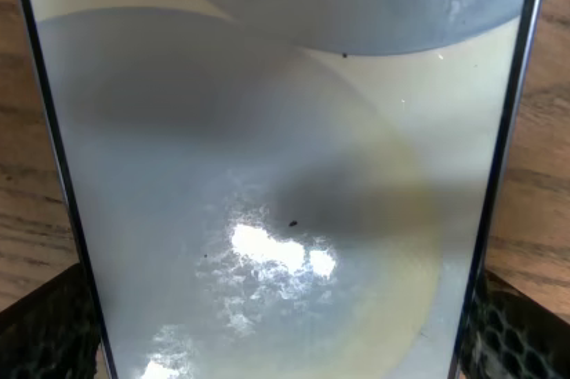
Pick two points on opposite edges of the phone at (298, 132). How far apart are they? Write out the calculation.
True size ≈ 7.4 cm
Edge pixels: (51, 136), (509, 130)
Size in pixels = √((509 − 51)² + (136 − 130)²) = 458 px
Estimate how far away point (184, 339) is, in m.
0.090
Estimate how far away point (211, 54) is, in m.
0.067
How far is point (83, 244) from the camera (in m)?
0.081
